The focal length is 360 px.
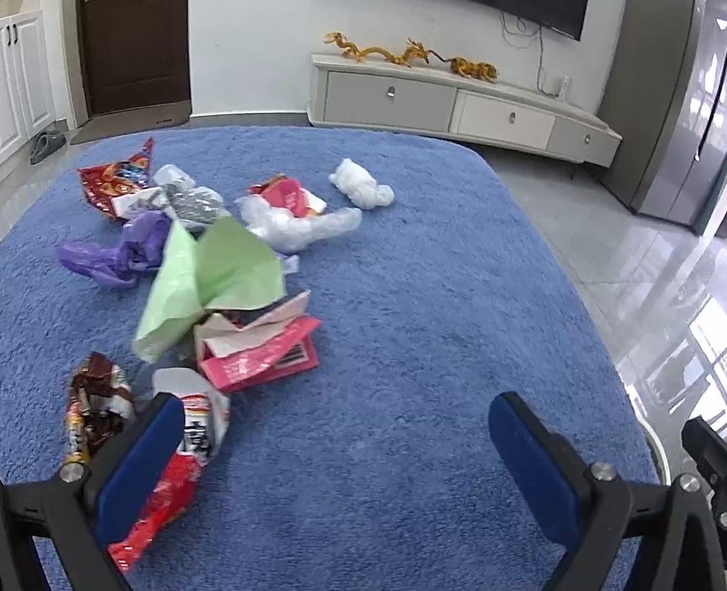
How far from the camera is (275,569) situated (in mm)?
115

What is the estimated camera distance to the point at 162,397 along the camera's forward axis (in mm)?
91

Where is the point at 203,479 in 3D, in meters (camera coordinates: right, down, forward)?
(-0.072, 0.085, 0.139)

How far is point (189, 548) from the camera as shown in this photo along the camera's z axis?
0.372 ft

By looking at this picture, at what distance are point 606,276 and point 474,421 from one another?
1.273 m

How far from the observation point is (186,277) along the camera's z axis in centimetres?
16.6

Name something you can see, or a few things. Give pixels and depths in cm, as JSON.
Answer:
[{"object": "pink carton", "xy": [259, 354], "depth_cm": 16.8}, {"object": "blue fleece-covered table", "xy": [401, 338], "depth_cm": 21.1}, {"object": "brown snack wrapper", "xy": [97, 410], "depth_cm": 13.4}, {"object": "purple bag", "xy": [118, 253], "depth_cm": 20.8}, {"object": "white wad", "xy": [359, 182], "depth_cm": 29.4}]

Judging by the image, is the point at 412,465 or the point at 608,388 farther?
the point at 608,388

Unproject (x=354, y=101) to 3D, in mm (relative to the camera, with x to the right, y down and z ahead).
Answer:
(-26, -804, 1356)

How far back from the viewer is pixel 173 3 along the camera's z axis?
142.3 centimetres

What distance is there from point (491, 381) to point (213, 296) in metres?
0.157

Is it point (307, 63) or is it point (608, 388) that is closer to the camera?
point (608, 388)

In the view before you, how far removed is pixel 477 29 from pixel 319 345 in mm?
1887

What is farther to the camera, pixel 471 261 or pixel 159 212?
pixel 471 261

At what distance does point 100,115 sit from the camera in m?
1.788

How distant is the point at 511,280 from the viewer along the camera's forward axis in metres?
0.254

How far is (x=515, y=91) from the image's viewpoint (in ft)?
4.911

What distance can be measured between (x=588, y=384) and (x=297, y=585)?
0.199 m
